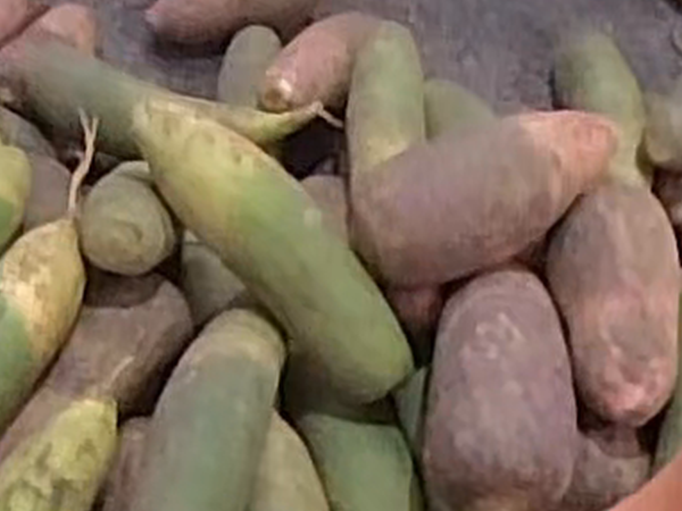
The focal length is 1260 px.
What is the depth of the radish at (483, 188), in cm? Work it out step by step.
Opposite edges: (355, 237), (614, 150)
Actual span ≈ 15.4 cm
Span in the image = √((614 − 355)² + (237 − 150)²) = 273 px
Distance = focal length × actual span / span in the image = 1260 × 15.4 / 273 = 71.1 cm
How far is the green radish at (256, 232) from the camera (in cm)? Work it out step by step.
Opposite edges: (151, 98), (397, 385)
Actual span ≈ 21.1 cm
Span in the image = √((397 − 151)² + (385 − 98)²) = 378 px
Distance = focal length × actual span / span in the image = 1260 × 21.1 / 378 = 70.3 cm
